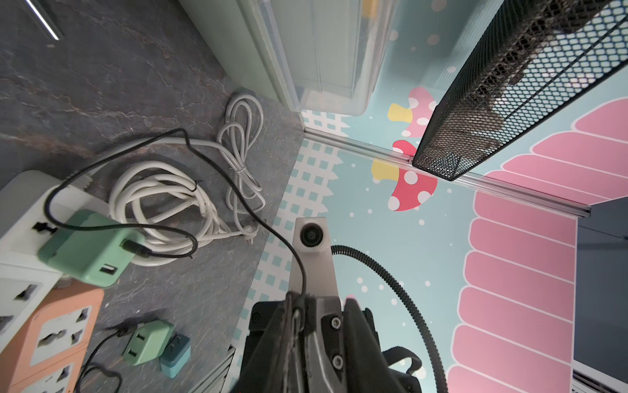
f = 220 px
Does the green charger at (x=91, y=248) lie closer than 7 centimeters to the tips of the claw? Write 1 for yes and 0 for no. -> 0
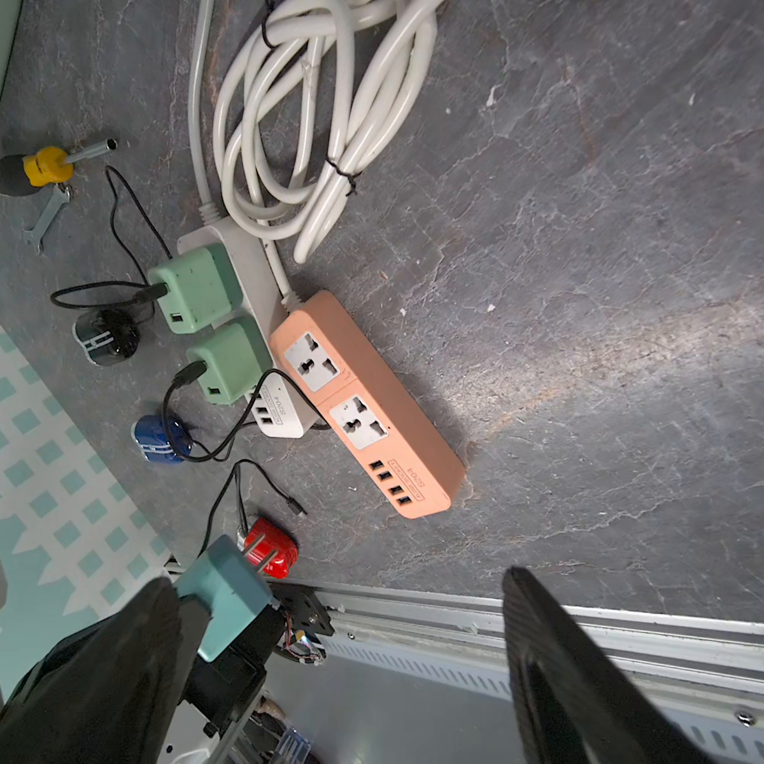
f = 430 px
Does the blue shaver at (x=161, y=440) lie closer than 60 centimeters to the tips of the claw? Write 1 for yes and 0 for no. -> 1
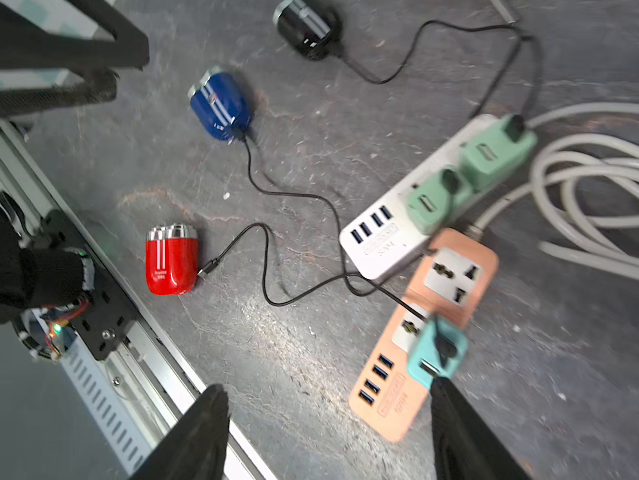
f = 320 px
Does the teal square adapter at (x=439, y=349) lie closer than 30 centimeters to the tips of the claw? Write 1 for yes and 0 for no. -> 1
